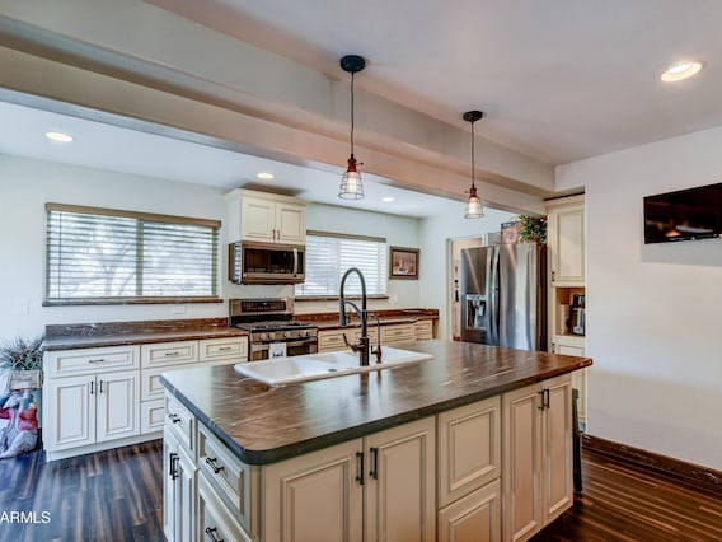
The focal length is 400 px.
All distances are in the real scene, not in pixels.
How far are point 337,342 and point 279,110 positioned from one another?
2948 millimetres

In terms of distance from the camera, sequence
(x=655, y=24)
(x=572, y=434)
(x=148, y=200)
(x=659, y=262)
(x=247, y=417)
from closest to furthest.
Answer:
1. (x=247, y=417)
2. (x=655, y=24)
3. (x=572, y=434)
4. (x=659, y=262)
5. (x=148, y=200)

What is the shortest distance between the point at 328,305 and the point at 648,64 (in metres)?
3.99

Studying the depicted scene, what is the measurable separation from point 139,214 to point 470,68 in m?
3.30

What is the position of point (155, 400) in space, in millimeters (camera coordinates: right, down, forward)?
(-1755, 1105, 3430)

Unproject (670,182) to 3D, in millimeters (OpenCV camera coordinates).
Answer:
(2316, -660, 2933)

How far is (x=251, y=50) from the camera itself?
181 cm

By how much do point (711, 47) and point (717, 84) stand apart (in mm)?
493

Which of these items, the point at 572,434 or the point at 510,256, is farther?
the point at 510,256

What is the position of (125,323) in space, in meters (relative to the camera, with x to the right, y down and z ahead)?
(-2.20, 0.49, 3.75)

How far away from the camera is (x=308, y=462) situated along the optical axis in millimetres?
1227

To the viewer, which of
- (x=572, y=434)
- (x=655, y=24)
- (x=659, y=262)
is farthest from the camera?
(x=659, y=262)

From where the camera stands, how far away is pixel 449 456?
1.62m

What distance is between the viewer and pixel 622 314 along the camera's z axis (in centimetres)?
317

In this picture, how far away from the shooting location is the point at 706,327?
274 centimetres

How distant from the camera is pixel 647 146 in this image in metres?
3.04

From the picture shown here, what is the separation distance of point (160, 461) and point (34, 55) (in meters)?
2.81

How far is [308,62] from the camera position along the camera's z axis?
1935 millimetres

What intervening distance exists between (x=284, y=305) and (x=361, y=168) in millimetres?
2456

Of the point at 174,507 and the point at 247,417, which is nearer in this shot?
the point at 247,417

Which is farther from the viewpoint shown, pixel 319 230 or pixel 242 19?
pixel 319 230

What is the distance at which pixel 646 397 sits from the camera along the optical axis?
3.02m

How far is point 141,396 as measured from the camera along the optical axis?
11.0 ft
